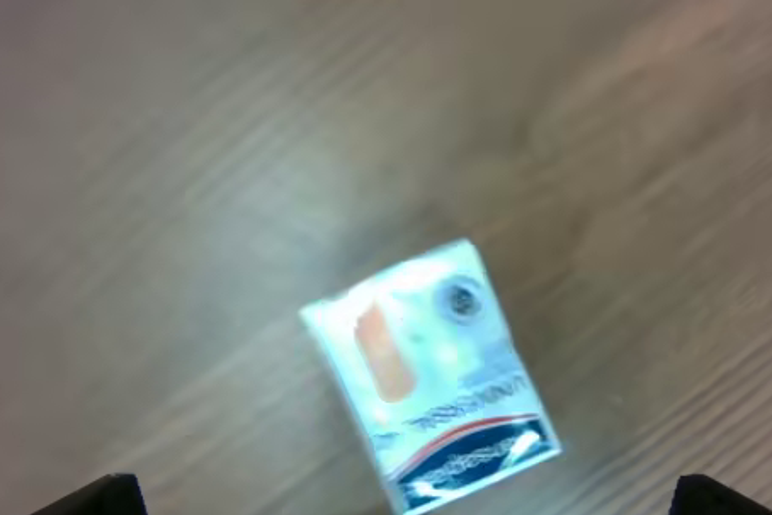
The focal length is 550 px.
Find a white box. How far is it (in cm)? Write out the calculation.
Location: (429, 374)
Opposite edges: (383, 271), (482, 488)
Apparent span = √((482 - 383)² + (488 - 271)²) = 239 px
Physical span ≈ 10.9 cm
Distance = focal length × physical span / apparent span = 550 × 10.9 / 239 = 25.1 cm
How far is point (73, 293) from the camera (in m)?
0.275
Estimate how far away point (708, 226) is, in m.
0.282
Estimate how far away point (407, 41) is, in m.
0.269
